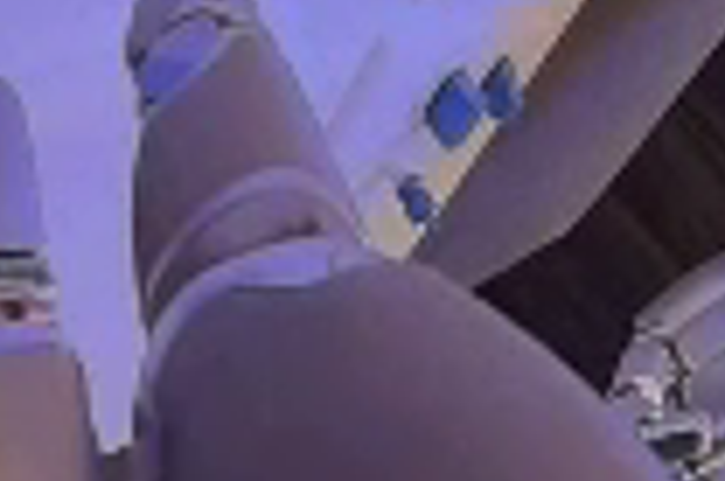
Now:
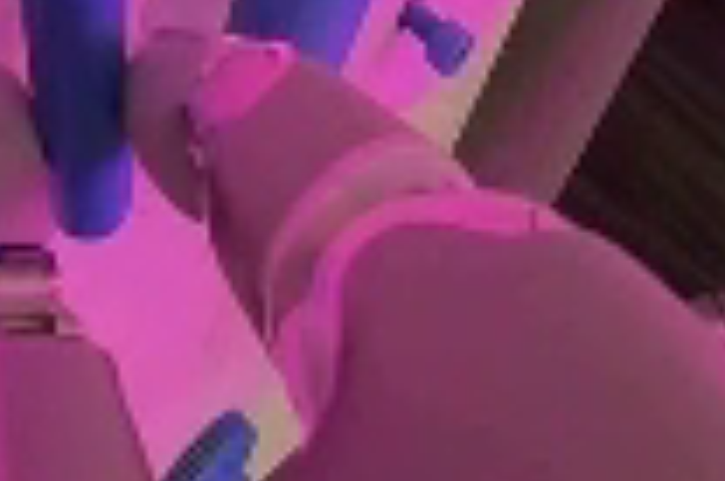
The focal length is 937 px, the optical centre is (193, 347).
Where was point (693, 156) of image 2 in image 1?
out of view
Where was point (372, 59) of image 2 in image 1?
out of view
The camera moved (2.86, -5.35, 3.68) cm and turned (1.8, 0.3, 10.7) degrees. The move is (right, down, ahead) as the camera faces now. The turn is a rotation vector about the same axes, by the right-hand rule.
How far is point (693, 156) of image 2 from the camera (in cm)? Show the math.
In image 1: out of view, so can't triangulate
Depth ≈ 163.5 cm
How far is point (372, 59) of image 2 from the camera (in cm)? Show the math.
In image 1: out of view, so can't triangulate
Depth ≈ 25.4 cm
